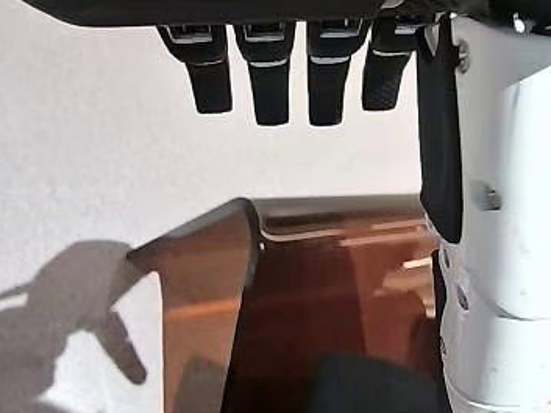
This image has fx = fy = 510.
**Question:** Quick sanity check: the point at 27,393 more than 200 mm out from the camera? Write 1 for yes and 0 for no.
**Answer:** 1

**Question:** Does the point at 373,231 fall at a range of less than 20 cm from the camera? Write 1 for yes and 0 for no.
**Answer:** 0

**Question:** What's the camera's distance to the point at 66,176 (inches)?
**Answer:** 24.3 in

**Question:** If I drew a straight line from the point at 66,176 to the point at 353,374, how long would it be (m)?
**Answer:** 0.480 m

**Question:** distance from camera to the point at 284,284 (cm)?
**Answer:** 30.6 cm

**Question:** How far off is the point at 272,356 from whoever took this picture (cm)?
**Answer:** 32.6 cm

